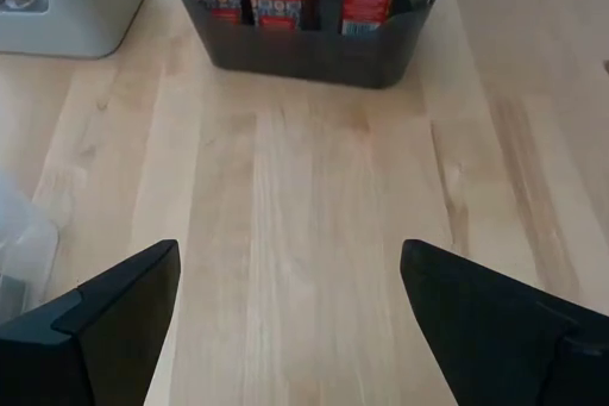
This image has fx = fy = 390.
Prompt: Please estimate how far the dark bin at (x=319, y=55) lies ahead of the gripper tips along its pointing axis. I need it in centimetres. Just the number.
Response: 23.2

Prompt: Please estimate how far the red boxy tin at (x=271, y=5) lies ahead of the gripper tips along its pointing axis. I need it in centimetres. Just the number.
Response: 22.1

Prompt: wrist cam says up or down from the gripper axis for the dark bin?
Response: up

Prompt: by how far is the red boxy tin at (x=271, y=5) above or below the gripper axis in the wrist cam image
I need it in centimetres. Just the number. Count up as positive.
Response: +9.1

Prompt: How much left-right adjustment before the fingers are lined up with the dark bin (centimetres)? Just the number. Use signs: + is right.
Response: +4.2

